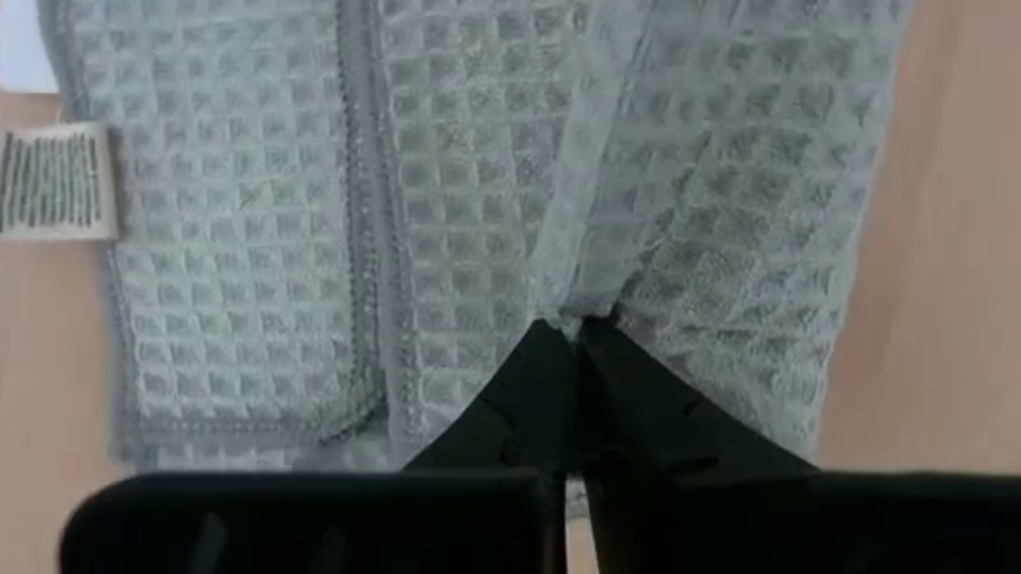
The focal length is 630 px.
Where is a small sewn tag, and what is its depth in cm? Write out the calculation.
Location: (35, 185)
Endpoints: (34, 128), (34, 239)
Size in pixels = 239 - 128 = 111 px
Physical size ≈ 2.5 cm
Distance from the camera = focal length · physical size / size in pixels = 630 · 2.5 / 111 = 14.2 cm
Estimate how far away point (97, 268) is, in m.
0.140
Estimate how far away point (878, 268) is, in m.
0.120
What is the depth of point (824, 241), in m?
0.114
